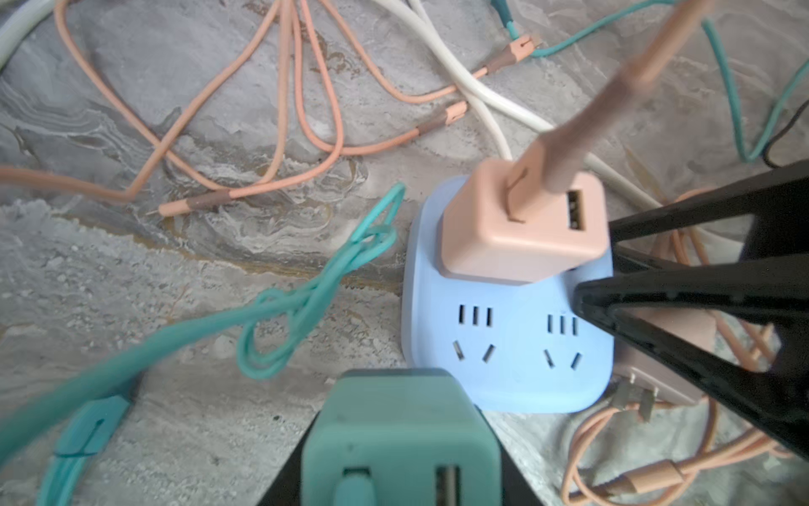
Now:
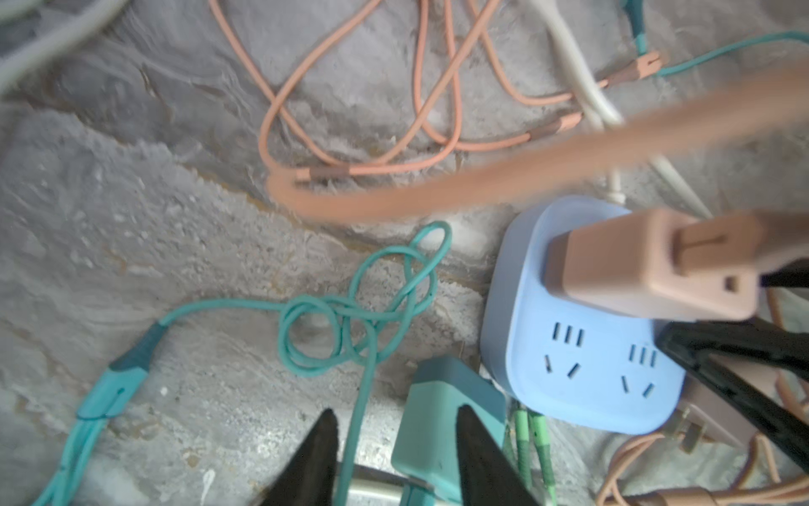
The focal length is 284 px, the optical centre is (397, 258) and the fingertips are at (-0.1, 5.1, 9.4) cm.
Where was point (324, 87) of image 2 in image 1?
[206, 120]
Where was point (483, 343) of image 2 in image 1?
[403, 344]
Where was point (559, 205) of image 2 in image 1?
[443, 186]
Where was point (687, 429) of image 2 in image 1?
[640, 396]
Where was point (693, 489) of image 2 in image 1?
[659, 463]
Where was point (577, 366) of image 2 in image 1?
[492, 347]
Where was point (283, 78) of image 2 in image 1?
[163, 118]
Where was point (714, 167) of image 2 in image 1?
[615, 130]
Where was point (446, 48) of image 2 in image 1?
[320, 65]
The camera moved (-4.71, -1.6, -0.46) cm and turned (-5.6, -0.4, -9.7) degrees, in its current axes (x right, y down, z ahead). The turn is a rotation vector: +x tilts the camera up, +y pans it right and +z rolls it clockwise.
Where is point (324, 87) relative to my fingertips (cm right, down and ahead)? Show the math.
Same point in image 1: (206, 120)
Lens distortion: small
Without the rotation = (206, 120) rotated by (5.6, 0.4, 9.7) degrees = (227, 52)
Disparity in x = 227 − 324 = -97 px
Pixels from centre = 227 − 397 = -170 px
Depth = (focal length × move right − pixels from centre × move ahead) ÷ disparity = (284 × (-4.71) − (-170) × (-0.46)) ÷ (-97) = (-1337.64 − 78.2) ÷ (-97) = -1415.84 ÷ (-97) = 14.6 cm
Right of the camera ≈ -3.8 cm
Down from the camera ≈ -8.2 cm
From the fingertips = (right, down, depth) − fingertips = (-3.8, -8.2, 14.6) − (-0.1, 5.1, 9.4) = (-3.7, -13.3, 5.2) cm
Between the fingers? no
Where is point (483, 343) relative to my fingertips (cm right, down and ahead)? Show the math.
Same point in image 1: (403, 344)
Lens distortion: small
Without the rotation = (403, 344) rotated by (5.6, 0.4, 9.7) degrees = (393, 315)
Disparity in x = 393 − 483 = -90 px
Pixels from centre = 393 − 397 = -4 px
Depth = (focal length × move right − pixels from centre × move ahead) ÷ disparity = (284 × (-4.71) − (-4) × (-0.46)) ÷ (-90) = (-1337.64 − 1.84) ÷ (-90) = -1339.48 ÷ (-90) = 14.9 cm
Right of the camera ≈ 4.5 cm
Down from the camera ≈ 4.2 cm
From the fingertips = (right, down, depth) − fingertips = (4.5, 4.2, 14.9) − (-0.1, 5.1, 9.4) = (4.6, -0.9, 5.5) cm
Between the fingers? no
